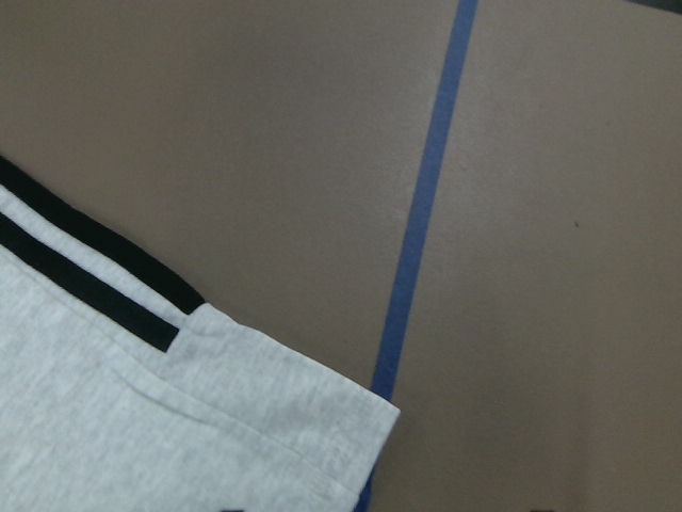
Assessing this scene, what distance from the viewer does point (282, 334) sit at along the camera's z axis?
0.221 metres

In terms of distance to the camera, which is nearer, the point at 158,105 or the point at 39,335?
the point at 39,335

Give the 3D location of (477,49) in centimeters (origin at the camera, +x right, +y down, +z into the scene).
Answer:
(7.2, -10.9, 26.3)

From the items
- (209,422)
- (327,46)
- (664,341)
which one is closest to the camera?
(209,422)

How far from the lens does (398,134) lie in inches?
9.78

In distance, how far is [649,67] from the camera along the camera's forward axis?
0.268m

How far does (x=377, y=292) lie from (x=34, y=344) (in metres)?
0.151

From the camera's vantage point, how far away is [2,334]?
0.212 meters

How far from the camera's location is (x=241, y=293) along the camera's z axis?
224 millimetres

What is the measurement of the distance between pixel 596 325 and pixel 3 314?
0.875 ft

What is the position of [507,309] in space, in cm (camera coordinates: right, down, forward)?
(7.7, 2.6, 23.0)

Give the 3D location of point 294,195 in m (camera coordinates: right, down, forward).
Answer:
(-0.023, -0.028, 0.237)

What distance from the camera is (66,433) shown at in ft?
0.672

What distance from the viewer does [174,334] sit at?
216 mm

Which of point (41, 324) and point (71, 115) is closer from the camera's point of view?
point (41, 324)

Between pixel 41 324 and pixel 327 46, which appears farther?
pixel 327 46

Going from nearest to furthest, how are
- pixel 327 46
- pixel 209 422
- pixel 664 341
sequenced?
pixel 209 422 → pixel 664 341 → pixel 327 46

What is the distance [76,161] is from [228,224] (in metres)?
0.079

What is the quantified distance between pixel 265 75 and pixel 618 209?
190 mm

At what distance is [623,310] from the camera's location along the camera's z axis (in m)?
0.233

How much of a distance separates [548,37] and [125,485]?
11.82 inches

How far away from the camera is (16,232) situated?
0.221 m

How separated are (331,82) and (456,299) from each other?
0.126m
